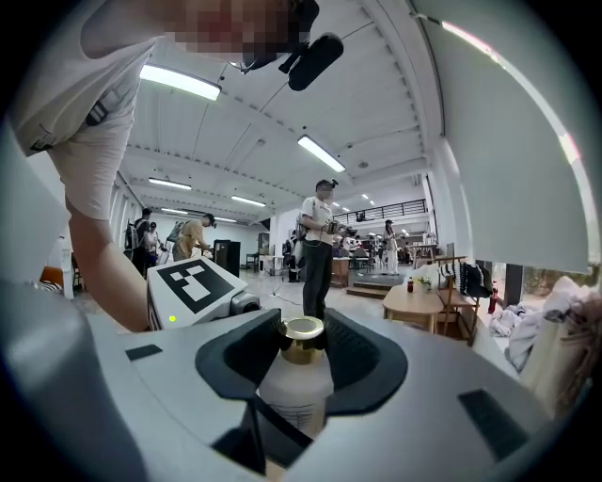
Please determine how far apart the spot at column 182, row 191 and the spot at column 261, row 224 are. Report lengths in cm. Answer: They're about 310.6 centimetres apart.
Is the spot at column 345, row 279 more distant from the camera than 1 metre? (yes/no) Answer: yes
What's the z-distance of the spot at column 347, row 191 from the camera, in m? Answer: 3.821 metres.
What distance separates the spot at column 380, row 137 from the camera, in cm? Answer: Roughly 208.3 centimetres from the viewpoint.
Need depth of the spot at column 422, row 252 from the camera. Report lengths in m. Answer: Roughly 2.992 metres from the viewpoint.
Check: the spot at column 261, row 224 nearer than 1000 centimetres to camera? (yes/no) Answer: yes
